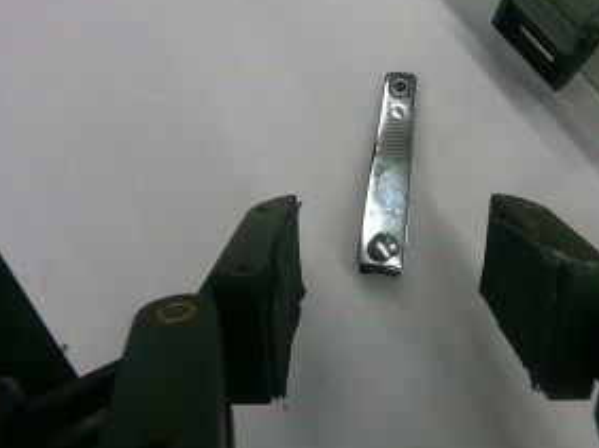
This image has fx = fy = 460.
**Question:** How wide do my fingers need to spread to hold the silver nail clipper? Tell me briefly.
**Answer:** Probably around 0.4 inches.

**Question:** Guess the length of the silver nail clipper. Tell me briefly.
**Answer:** 2.2 inches or so.

